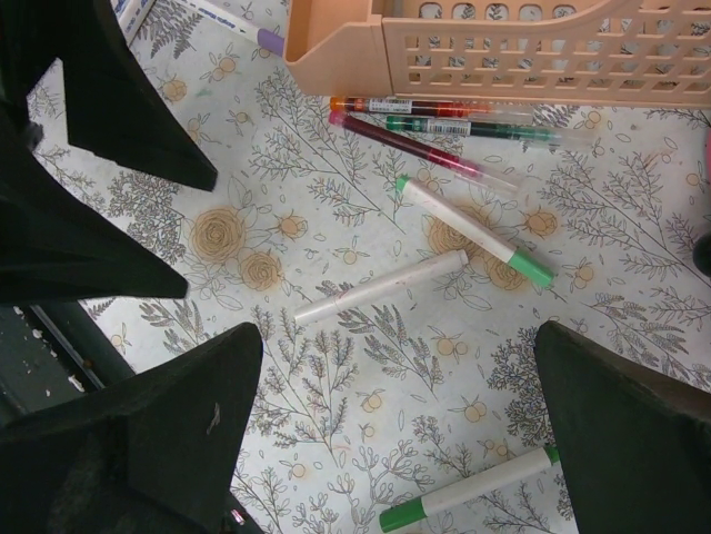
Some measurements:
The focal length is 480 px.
the white marker at <449, 261> lateral offset relative to the gripper = right by 33 millimetres
the peach organizer at <616, 52> lateral displacement relative to the gripper = right by 123 millimetres
sensor-to-peach organizer at <616, 52> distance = 270 millimetres
